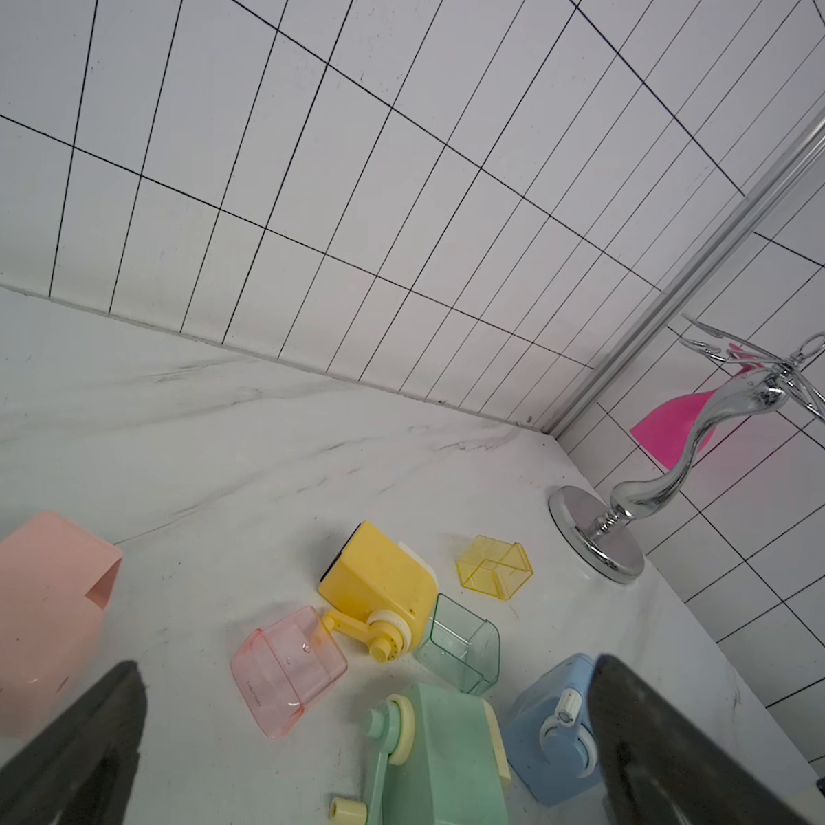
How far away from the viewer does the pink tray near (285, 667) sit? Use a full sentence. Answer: From where the picture was taken, the pink tray near (285, 667) is about 11 inches away.
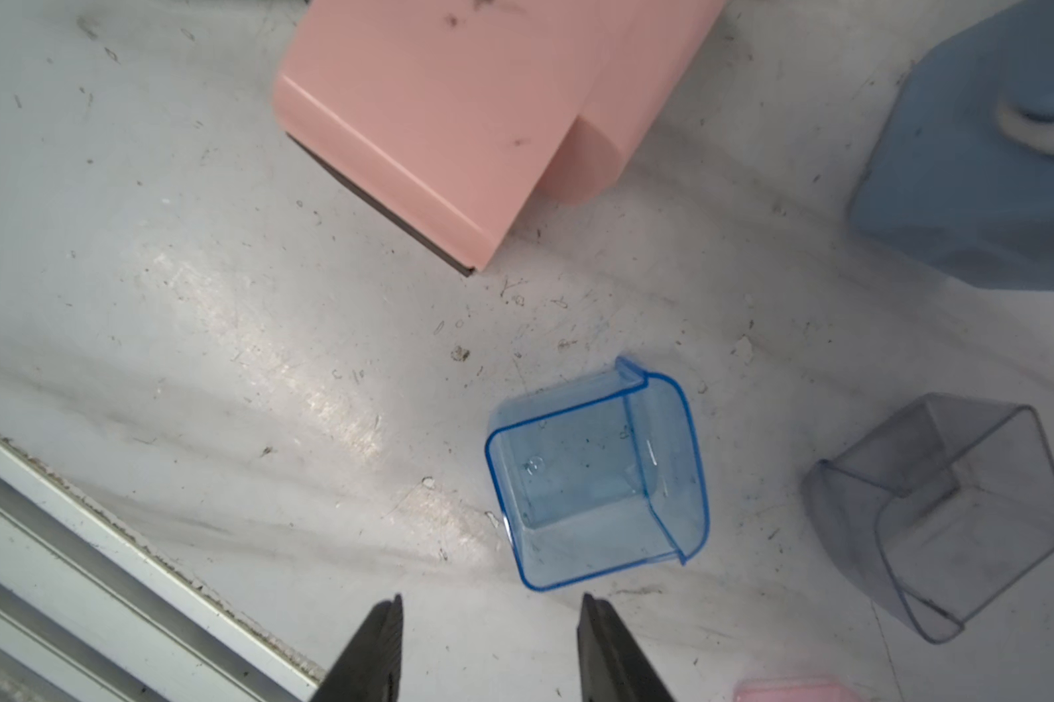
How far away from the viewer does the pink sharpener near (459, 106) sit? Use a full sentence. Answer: From where the picture was taken, the pink sharpener near (459, 106) is about 3 inches away.
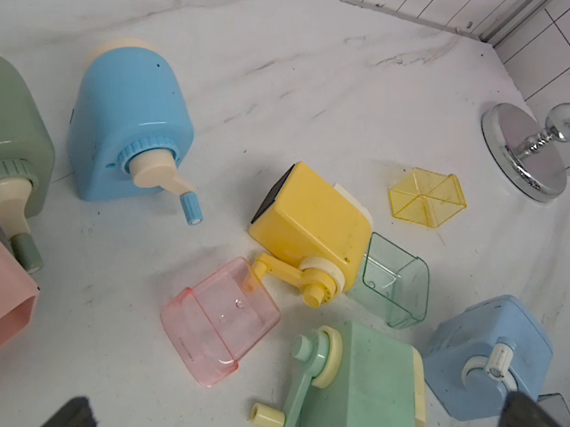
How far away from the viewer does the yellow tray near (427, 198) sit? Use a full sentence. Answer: From where the picture was taken, the yellow tray near (427, 198) is about 17 inches away.
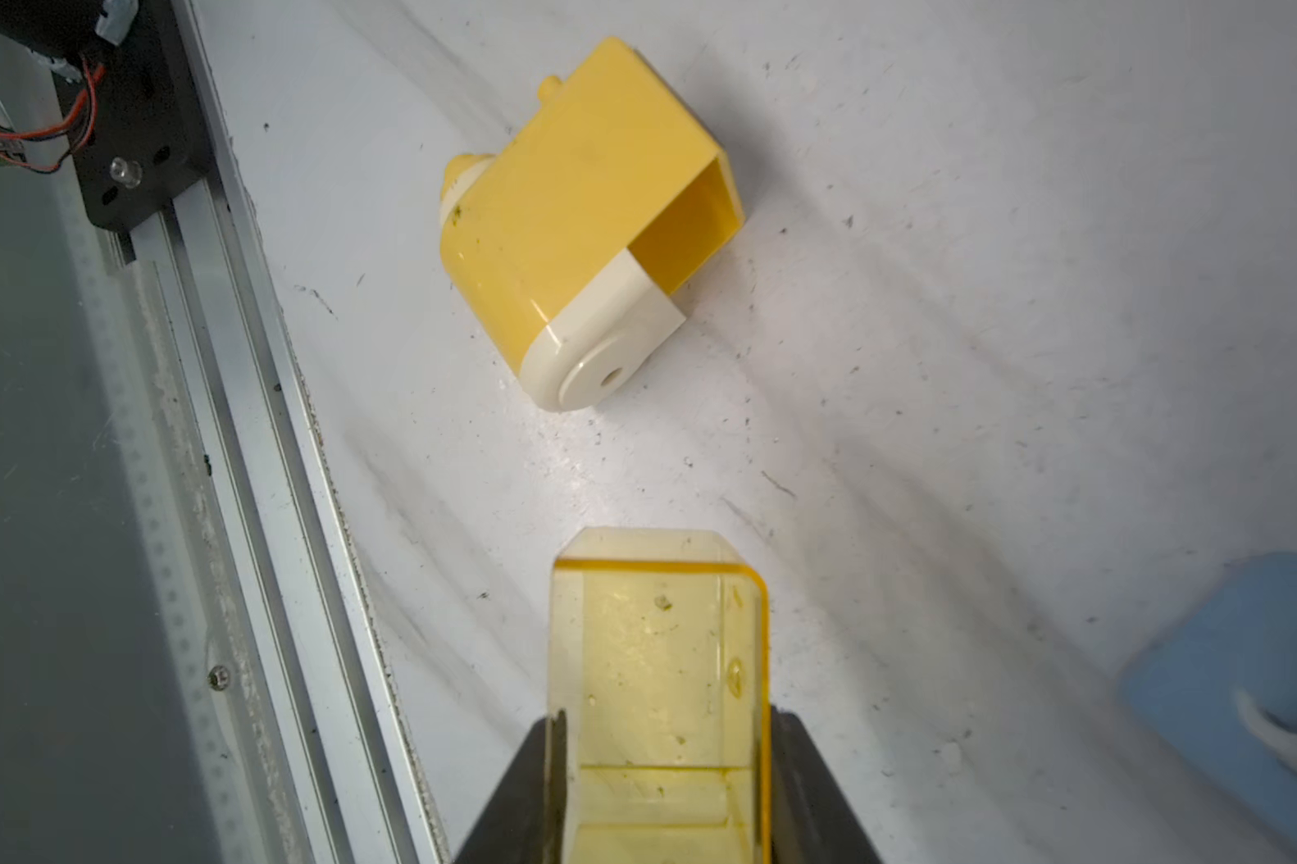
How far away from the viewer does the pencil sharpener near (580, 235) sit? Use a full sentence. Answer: From where the picture was taken, the pencil sharpener near (580, 235) is about 6 inches away.
